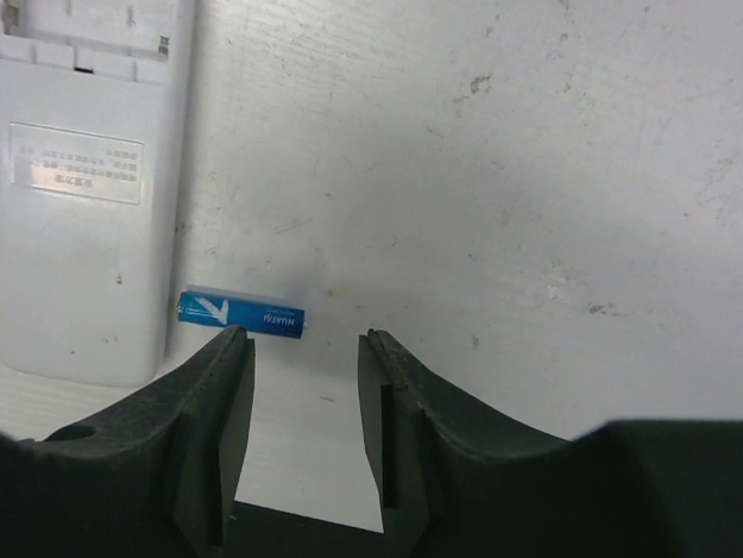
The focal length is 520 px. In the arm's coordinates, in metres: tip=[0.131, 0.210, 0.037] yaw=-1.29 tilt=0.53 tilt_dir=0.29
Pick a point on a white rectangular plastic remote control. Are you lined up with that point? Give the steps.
White rectangular plastic remote control: pixel (89, 43)
Spot straight below the gripper: (306, 293)
Gap right in the picture ~ -0.064 m
Gap up in the picture ~ 0.080 m
Picture right, in the arm's axes = (cos(yaw), sin(yaw)) = (cos(-1.29), sin(-1.29)) = (0.277, -0.961)
Picture up, in the arm's axes = (-sin(yaw), cos(yaw)) = (0.961, 0.277)
Move = gap right * picture right + gap up * picture up = -0.064 * (0.277, -0.961) + 0.080 * (0.961, 0.277) = (0.059, 0.084) m
Target = tip + move = (0.131, 0.210) + (0.059, 0.084) = (0.190, 0.294) m
Length of the move = sqrt(0.059**2 + 0.084**2) = 0.103 m
Lined up (within 0.02 m)? 0.103 >= 0.02, so no
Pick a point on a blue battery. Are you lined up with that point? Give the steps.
Blue battery: pixel (208, 308)
Spot straight below the gripper: (306, 293)
Gap right in the picture ~ -0.033 m
Gap up in the picture ~ -0.004 m
Picture right, in the arm's axes = (cos(yaw), sin(yaw)) = (cos(-1.29), sin(-1.29)) = (0.277, -0.961)
Picture up, in the arm's axes = (-sin(yaw), cos(yaw)) = (0.961, 0.277)
Move = gap right * picture right + gap up * picture up = -0.033 * (0.277, -0.961) + (-0.004) * (0.961, 0.277) = (-0.013, 0.031) m
Target = tip + move = (0.131, 0.210) + (-0.013, 0.031) = (0.118, 0.241) m
Length of the move = sqrt((-0.013)**2 + 0.031**2) = 0.034 m
Lined up (within 0.02 m)? 0.034 >= 0.02, so no
